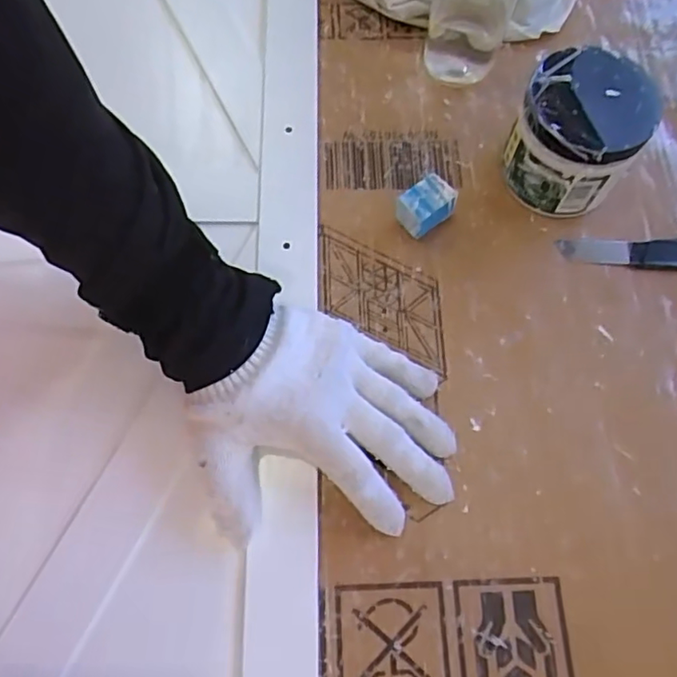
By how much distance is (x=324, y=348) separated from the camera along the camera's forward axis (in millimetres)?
337

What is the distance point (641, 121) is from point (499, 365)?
0.170m

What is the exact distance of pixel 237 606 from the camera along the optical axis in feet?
1.052

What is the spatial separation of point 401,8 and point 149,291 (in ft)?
1.048

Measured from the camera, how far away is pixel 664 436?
1.202 feet

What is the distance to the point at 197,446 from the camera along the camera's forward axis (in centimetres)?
32.6

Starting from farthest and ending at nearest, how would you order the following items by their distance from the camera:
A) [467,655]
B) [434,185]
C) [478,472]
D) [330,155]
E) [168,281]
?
[330,155] > [434,185] > [478,472] > [467,655] > [168,281]

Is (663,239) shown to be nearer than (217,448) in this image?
No

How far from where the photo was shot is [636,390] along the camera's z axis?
0.376 m

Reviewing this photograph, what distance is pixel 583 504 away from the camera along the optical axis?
0.348 m

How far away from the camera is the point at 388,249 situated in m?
0.413

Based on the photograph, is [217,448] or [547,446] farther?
[547,446]

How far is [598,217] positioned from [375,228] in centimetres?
15.7

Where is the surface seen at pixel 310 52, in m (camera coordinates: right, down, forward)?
(-0.021, -0.215, 0.450)

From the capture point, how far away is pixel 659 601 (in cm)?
32.8

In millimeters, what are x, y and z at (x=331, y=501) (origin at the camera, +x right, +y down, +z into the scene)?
(-4, 98, 351)

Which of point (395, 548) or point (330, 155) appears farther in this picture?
point (330, 155)

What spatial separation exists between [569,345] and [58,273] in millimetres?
337

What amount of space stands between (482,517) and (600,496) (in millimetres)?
72

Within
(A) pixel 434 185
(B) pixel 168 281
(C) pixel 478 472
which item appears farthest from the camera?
(A) pixel 434 185

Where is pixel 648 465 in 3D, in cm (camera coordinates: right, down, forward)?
(19.0, 7.8, 35.9)

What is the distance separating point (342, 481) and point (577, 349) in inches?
7.06

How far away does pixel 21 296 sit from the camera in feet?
1.273
